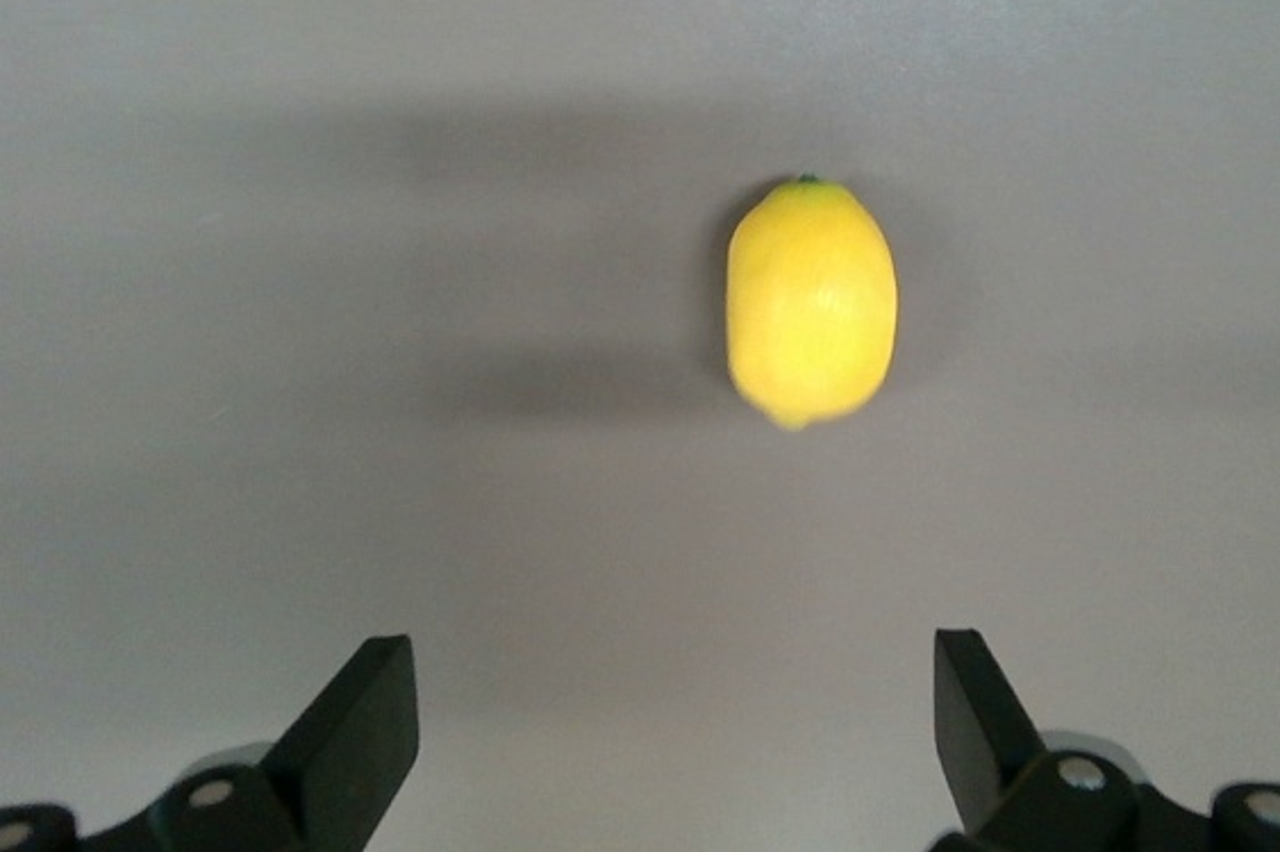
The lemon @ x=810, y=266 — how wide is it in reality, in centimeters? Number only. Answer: 5.6
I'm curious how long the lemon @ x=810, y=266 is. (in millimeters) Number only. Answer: 84
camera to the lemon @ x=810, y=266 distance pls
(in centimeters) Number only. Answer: 27.8
